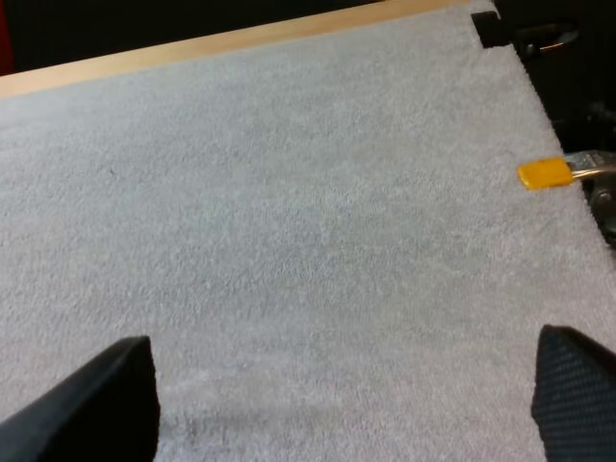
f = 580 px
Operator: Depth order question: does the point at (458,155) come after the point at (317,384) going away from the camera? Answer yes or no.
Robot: Yes.
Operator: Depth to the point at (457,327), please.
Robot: Roughly 35cm.
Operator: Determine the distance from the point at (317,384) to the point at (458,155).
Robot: Roughly 21cm.
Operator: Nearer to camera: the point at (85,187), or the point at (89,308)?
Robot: The point at (89,308).
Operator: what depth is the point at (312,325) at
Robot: Roughly 37cm.
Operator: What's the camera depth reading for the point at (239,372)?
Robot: Roughly 36cm.
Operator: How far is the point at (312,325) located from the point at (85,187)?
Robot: Roughly 26cm.
